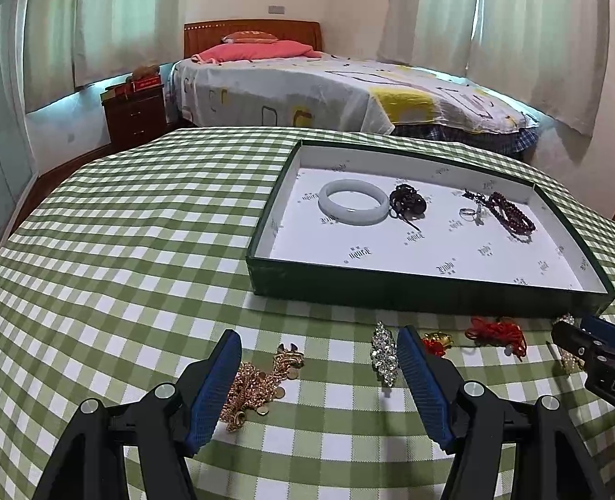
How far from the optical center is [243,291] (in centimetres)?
18.9

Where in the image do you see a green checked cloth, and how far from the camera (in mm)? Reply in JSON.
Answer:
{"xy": [108, 253], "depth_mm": 213}

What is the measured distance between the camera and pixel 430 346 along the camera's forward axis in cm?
14.2

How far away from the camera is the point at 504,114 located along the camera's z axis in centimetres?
99.8

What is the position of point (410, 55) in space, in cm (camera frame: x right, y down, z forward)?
(71.9, -141.1, 159.6)

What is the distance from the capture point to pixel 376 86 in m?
0.559

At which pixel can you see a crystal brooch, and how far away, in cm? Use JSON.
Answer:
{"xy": [383, 354], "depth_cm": 14.8}

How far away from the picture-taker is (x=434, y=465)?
0.102 m

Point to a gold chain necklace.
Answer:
[260,383]

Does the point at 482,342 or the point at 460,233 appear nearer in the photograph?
the point at 482,342

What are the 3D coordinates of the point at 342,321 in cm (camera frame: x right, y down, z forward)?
(2.2, 4.4, 17.3)

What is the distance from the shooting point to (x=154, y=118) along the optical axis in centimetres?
166.6

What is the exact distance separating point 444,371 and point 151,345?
161mm

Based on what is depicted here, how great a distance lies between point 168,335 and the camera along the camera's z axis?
0.519ft

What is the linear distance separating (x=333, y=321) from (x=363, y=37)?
2.653 m

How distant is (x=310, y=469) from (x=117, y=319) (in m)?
0.156

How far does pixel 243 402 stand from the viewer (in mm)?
128

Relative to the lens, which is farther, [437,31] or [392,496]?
[437,31]

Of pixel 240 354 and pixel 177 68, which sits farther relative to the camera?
pixel 177 68

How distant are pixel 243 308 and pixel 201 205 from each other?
140 mm
